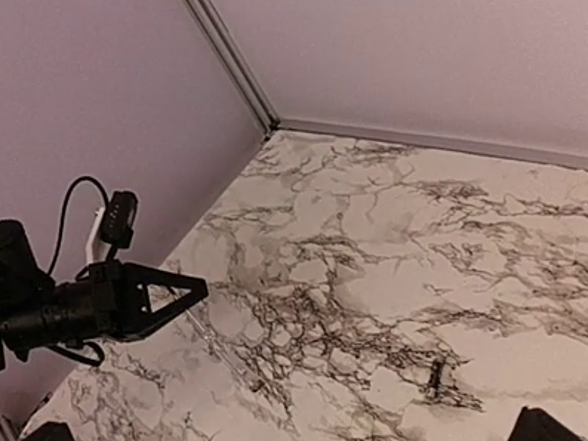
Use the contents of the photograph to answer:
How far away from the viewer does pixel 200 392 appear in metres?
0.593

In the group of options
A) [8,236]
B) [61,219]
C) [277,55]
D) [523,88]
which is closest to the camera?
[8,236]

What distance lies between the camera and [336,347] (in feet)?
1.830

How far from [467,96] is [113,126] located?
54.1cm

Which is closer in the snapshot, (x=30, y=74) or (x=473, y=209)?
(x=473, y=209)

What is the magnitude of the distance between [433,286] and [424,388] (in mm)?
124

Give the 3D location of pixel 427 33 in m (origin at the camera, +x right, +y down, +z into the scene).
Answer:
(0.171, -0.237, 0.608)

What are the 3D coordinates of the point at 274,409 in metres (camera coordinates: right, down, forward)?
(-0.020, 0.207, 0.535)

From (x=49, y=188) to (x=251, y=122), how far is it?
0.417 meters

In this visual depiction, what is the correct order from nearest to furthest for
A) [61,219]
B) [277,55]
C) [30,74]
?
[30,74]
[61,219]
[277,55]

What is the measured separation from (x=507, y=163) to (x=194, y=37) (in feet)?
1.858

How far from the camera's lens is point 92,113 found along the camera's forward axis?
749mm

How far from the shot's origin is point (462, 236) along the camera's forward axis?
1.905ft

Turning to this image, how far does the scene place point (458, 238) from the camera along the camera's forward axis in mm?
581

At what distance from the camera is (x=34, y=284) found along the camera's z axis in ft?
1.364

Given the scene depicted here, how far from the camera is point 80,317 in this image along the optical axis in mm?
421

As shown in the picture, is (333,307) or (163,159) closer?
(333,307)

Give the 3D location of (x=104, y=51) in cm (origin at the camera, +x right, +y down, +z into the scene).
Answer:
(-30.1, -26.7, 74.1)

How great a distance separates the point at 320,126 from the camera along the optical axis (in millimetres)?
878

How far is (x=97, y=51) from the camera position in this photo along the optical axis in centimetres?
73.2

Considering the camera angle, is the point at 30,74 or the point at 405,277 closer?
the point at 405,277

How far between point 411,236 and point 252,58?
46.3 centimetres

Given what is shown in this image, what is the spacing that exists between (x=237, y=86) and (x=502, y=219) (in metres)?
0.568
